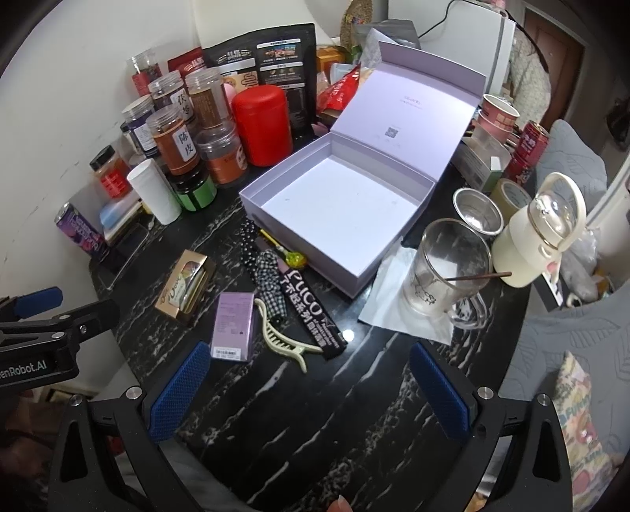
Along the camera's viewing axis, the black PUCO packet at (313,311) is 28.3 cm out.
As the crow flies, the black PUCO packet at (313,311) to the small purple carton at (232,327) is 10.5 cm.
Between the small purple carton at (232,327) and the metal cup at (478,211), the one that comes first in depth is the small purple carton.
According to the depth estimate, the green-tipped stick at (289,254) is 32.7 cm from the camera.
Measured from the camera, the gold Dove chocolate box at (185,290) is 30.0 cm away.
